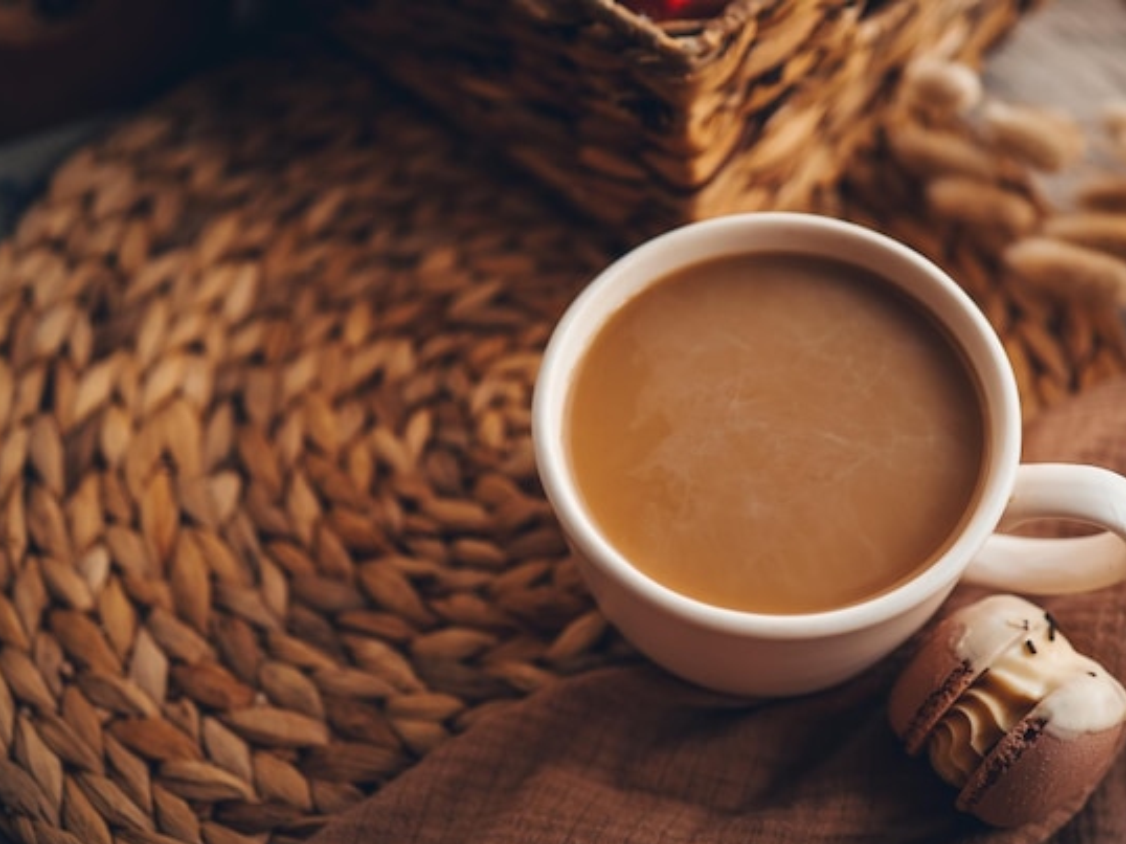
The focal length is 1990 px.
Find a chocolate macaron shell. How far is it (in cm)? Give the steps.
Position in the image: (1037, 773)
Edges: (957, 807), (1122, 731)
Span in pixels = sqrt((1122 - 957)^2 + (807 - 731)^2) = 182 px
Physical span ≈ 3.5 cm
Distance from the camera = focal length * physical span / span in pixels = 1990 * 3.5 / 182 = 38.3 cm
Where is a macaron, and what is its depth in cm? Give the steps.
Position in the image: (1009, 711)
Edges: (919, 646), (1099, 780)
Span in pixels = sqrt((1099 - 919)^2 + (780 - 646)^2) = 224 px
Physical span ≈ 4.3 cm
Distance from the camera = focal length * physical span / span in pixels = 1990 * 4.3 / 224 = 38.2 cm
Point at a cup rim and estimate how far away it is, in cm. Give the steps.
Position in the image: (796, 241)
Edges: (536, 380), (1018, 434)
Span in pixels = sqrt((1018 - 536)^2 + (434 - 380)^2) = 485 px
Physical span ≈ 9.6 cm
Distance from the camera = focal length * physical span / span in pixels = 1990 * 9.6 / 485 = 39.4 cm
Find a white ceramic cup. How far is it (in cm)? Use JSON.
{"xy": [882, 614], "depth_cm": 37.0}
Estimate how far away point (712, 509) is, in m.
0.385
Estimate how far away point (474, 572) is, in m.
0.441
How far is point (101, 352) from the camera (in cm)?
46.0
